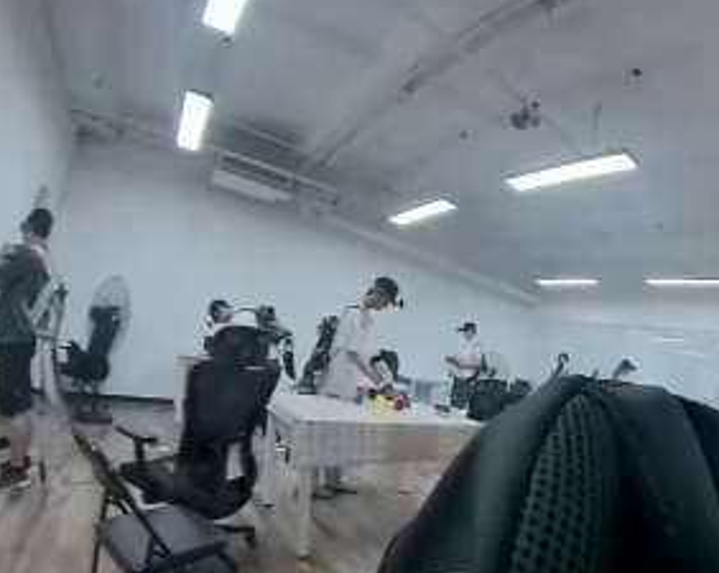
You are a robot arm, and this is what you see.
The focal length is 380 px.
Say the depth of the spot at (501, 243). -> 647.0 cm.
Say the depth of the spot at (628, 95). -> 275.3 cm.
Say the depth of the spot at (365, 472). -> 336.7 cm.
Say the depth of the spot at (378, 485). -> 302.1 cm.
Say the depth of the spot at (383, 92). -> 381.9 cm.
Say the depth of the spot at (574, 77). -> 287.6 cm.
